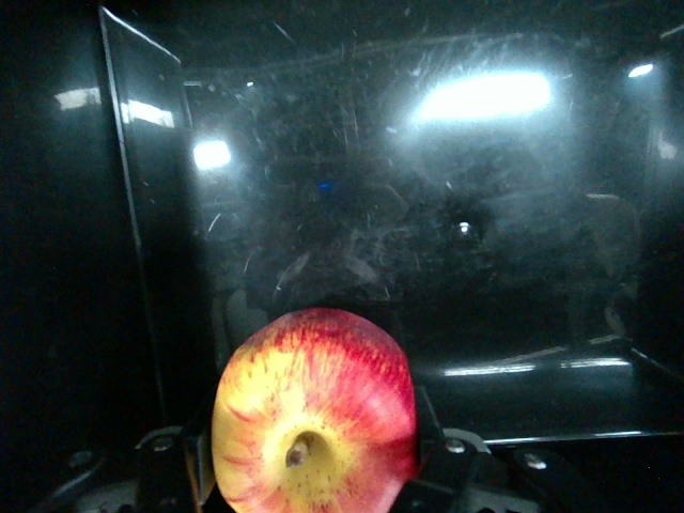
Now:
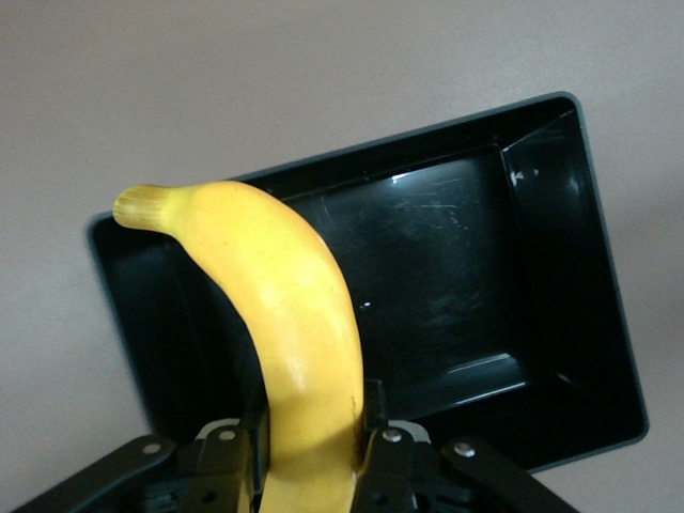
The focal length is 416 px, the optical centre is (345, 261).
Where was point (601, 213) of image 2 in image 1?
out of view
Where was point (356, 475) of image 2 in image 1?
moved
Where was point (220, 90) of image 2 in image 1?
out of view
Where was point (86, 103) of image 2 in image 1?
out of view
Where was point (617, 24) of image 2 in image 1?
out of view
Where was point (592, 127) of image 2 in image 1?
out of view
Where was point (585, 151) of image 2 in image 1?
out of view
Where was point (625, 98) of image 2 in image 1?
out of view
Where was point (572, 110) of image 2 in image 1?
out of view
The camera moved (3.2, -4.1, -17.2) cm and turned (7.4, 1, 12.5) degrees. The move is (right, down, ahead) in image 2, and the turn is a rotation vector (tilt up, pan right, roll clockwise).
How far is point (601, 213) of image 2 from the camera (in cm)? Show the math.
Match in image 1: out of view, so can't triangulate
Depth by eye: about 26.4 cm
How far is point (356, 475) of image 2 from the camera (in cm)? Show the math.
Match in image 1: it moved, so can't triangulate
Depth by eye: about 13.4 cm
